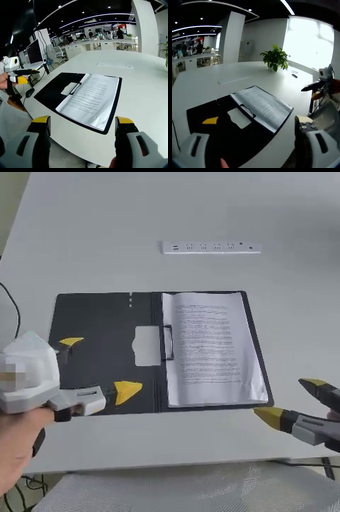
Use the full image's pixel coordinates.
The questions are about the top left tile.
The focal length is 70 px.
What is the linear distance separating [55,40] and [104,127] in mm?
5990

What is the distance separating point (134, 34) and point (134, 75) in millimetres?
6930

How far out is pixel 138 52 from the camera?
75.3 cm

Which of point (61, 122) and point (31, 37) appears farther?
point (31, 37)

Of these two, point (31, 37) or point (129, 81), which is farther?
point (31, 37)

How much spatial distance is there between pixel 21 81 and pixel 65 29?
6.149 metres

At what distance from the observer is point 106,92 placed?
0.315 m

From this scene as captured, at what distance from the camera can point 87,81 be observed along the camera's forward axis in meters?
0.400

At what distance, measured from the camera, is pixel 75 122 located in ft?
0.770

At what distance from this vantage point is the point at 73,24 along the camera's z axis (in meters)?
4.183

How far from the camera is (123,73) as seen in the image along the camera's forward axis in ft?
1.376

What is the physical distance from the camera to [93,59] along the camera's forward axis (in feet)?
2.370

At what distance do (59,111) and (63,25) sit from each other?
19.516 ft

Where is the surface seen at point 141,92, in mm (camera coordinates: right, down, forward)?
(267, 38, 267)

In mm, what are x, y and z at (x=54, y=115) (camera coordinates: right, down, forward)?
(-126, 131, 276)

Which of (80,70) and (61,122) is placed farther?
(80,70)

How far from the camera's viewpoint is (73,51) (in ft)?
9.010

